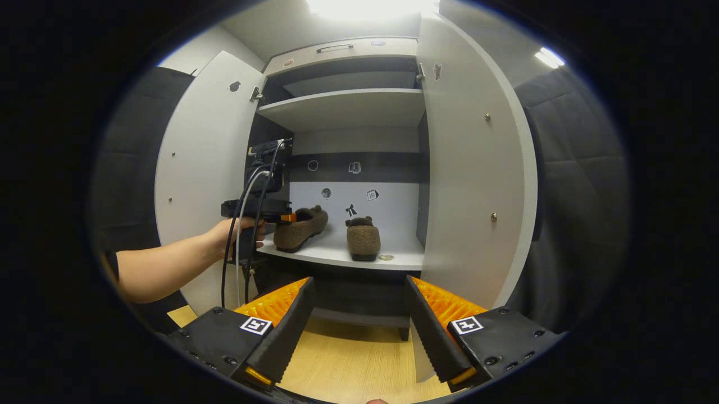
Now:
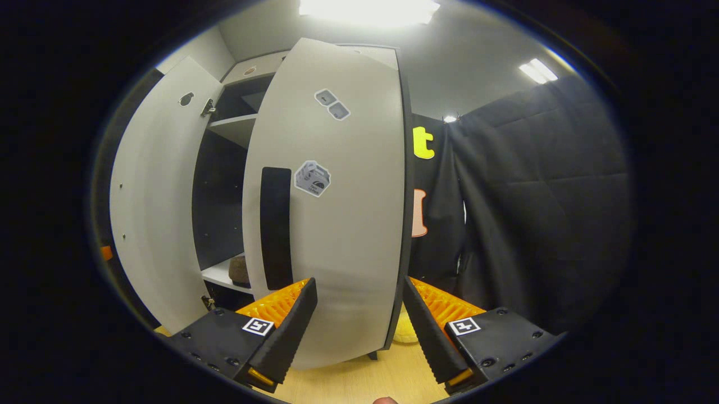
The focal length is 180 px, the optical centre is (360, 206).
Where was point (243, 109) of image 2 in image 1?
[286, 96]
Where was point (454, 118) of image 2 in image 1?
hidden
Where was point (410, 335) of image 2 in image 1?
hidden
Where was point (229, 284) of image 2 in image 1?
[277, 249]
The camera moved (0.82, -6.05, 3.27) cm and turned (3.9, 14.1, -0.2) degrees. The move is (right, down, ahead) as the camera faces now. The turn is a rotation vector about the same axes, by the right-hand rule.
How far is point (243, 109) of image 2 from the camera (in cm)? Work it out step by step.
Same point in image 1: (286, 96)
Lens distortion: too large to triangulate
Depth by eye ~ 45.9 cm
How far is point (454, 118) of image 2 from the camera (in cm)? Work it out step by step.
Same point in image 1: hidden, so can't triangulate
Depth by eye ~ 102.1 cm
